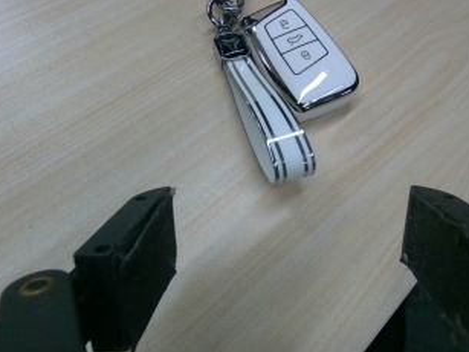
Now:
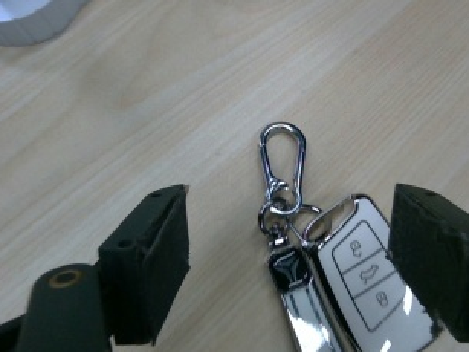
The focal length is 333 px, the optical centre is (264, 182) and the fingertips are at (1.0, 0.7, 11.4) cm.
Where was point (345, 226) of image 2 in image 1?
[275, 12]
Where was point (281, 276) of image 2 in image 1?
[225, 47]
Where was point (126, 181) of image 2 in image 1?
out of view
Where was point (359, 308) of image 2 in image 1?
[287, 60]
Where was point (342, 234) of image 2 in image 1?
[273, 16]
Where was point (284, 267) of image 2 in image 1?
[228, 43]
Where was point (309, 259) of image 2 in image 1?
[247, 37]
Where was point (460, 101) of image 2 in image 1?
out of view
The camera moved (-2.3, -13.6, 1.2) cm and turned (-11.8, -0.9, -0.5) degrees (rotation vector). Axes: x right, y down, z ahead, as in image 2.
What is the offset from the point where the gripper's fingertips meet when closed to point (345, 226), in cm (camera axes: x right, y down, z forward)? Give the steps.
Match in image 1: (275, 12)
Lens distortion: small
Without the rotation = (275, 12) rotated by (11.8, 0.9, 0.5) degrees = (284, -86)
Disparity in y = -86 - 226 = -312 px
Pixels from centre = -86 - 182 = -268 px
Depth = (focal length * move down - pixels from centre * move ahead) / disparity = (333 * (-13.6) - (-268) * 1.2) / (-312) = (-4528.8 - (-321.6)) / (-312) = -4207.2 / (-312) = 13.5 cm
Right of the camera = (x - centre x) * depth / focal length = (345 - 264) * 13.5 / 333 = 3.3 cm
Down from the camera = (y - centre y) * depth / focal length = (226 - 182) * 13.5 / 333 = 1.8 cm
Offset = (right, down, depth) - fingertips = (3.3, 1.8, 13.5) - (1.0, 0.7, 11.4) = (2.3, 1.1, 2.1) cm
Between the fingers? no
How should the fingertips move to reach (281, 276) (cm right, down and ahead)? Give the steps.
Match in image 1: (225, 47)
Lens distortion: small
Without the rotation = (225, 47) rotated by (11.8, 0.9, 0.5) degrees = (228, -42)
Disparity in y = -42 - 276 = -318 px
Pixels from centre = -42 - 182 = -224 px
Depth = (focal length * move down - pixels from centre * move ahead) / disparity = (333 * (-13.6) - (-224) * 1.2) / (-318) = (-4528.8 - (-268.8)) / (-318) = -4260 / (-318) = 13.4 cm
Right of the camera = (x - centre x) * depth / focal length = (281 - 264) * 13.4 / 333 = 0.7 cm
Down from the camera = (y - centre y) * depth / focal length = (276 - 182) * 13.4 / 333 = 3.8 cm
Offset = (right, down, depth) - fingertips = (0.7, 3.8, 13.4) - (1.0, 0.7, 11.4) = (-0.3, 3.1, 2.0) cm
Between the fingers? no
